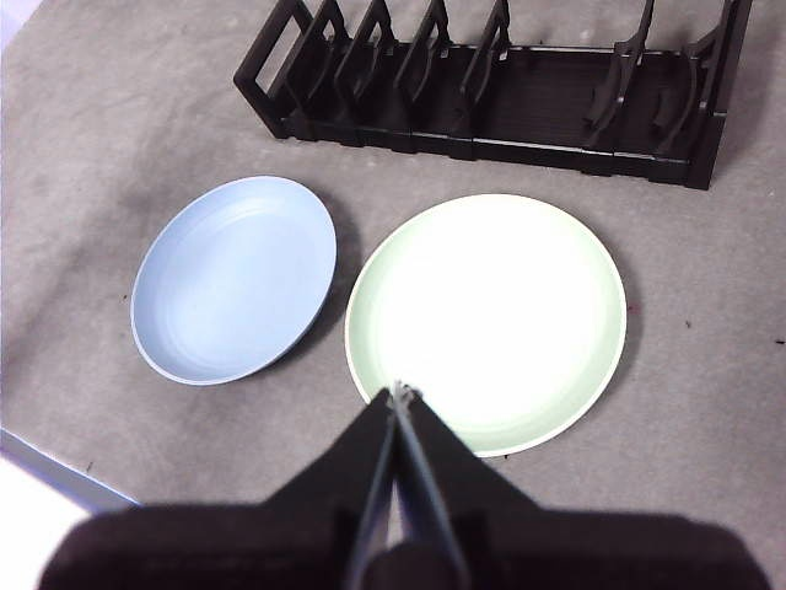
Exercise: find the lateral displacement from the fingertips to the green plate at (489, 316).
Options: right 66 mm | left 66 mm
right 66 mm
Work out how far the green plate at (489, 316) is from the camera's viewpoint.
Options: 417 mm | 198 mm
417 mm
